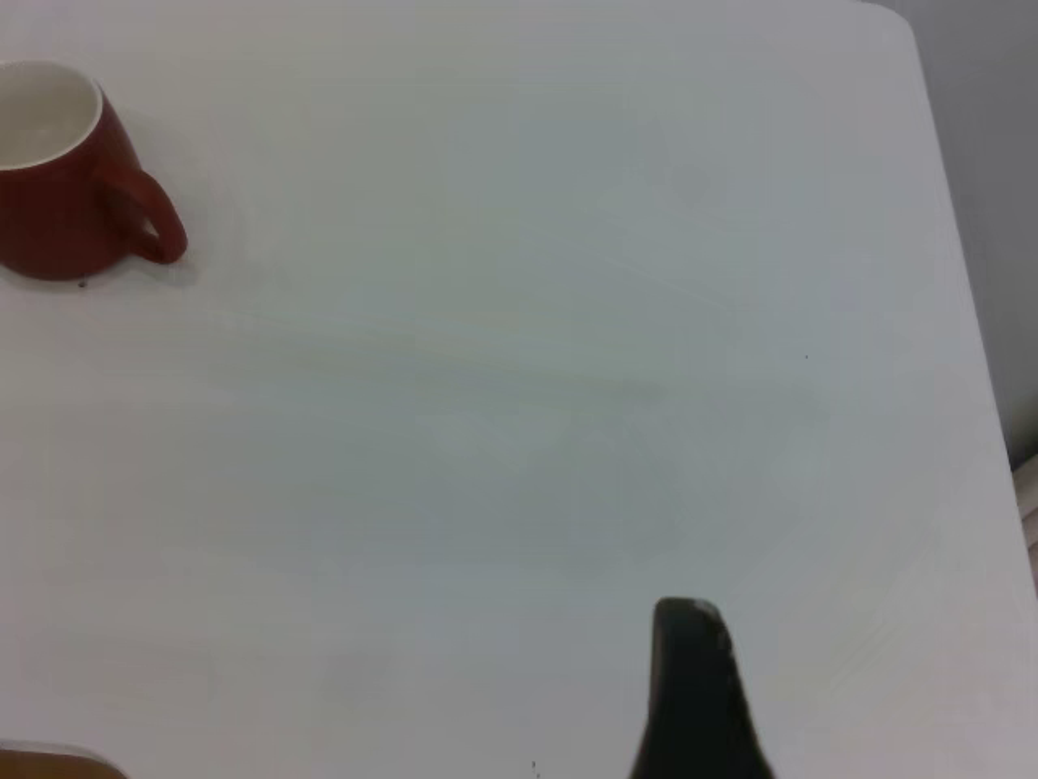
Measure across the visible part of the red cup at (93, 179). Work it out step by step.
Physical size ≈ 10.2 cm
Edges: (93, 80), (93, 273)
Apparent size = 273 - 80 = 193 px
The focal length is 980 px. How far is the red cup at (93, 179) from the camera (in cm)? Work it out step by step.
Distance from the camera = focal length * physical size / apparent size = 980 * 10.2 / 193 = 51.8 cm
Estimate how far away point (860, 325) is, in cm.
57.6
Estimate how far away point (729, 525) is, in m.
0.505
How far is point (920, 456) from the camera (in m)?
0.534
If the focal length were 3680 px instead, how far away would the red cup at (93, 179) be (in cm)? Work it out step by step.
Distance from the camera = focal length * physical size / apparent size = 3680 * 10.2 / 193 = 194.5 cm
